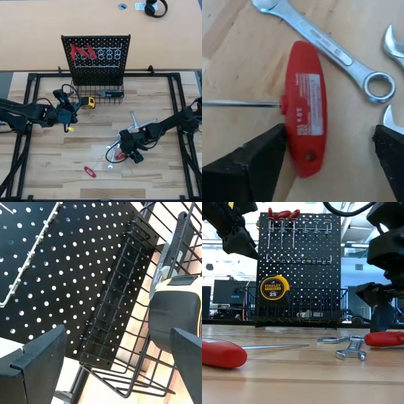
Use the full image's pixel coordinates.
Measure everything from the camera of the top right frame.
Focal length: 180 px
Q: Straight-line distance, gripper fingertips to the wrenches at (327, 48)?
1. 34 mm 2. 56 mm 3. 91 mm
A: 2.
